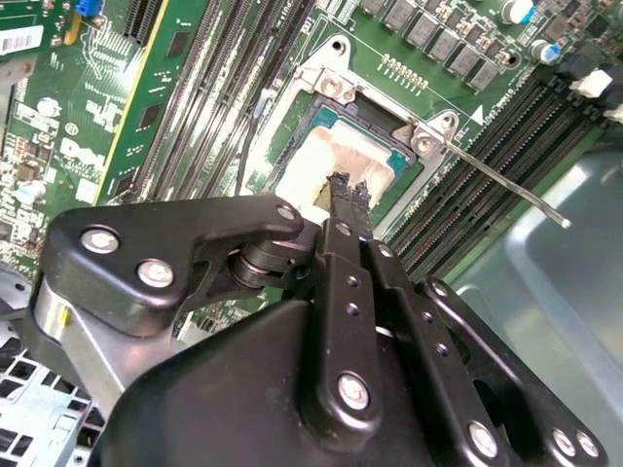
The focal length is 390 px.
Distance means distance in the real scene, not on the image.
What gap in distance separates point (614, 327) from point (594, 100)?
0.276 feet

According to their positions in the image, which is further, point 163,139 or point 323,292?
point 163,139

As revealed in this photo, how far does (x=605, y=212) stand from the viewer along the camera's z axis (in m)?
0.156

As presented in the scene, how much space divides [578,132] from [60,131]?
0.225 meters

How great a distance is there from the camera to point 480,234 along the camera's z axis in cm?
19.3

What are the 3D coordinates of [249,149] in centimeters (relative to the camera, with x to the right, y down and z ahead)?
(-2.6, -3.6, 17.0)

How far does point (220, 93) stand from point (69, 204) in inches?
3.86

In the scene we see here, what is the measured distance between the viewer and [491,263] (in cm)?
19.5

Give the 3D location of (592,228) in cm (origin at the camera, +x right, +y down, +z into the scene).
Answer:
(11.7, -0.1, 15.8)

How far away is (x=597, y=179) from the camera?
0.166 m

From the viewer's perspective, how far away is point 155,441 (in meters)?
0.048

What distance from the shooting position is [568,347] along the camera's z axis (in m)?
0.143

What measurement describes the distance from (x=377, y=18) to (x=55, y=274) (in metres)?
0.135

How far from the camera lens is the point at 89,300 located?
0.066 meters

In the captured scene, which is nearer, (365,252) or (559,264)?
(365,252)

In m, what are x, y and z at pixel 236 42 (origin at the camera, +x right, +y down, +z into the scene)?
(-0.028, -0.072, 0.146)

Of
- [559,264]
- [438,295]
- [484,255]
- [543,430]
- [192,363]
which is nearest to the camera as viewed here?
[192,363]

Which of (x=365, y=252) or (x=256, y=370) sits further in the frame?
(x=365, y=252)

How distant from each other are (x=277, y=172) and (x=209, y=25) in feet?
0.209

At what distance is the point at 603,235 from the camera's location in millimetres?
152

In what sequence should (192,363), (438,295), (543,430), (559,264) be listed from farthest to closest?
(559,264), (438,295), (543,430), (192,363)

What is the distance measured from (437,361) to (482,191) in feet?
0.409

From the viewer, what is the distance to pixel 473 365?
0.340ft
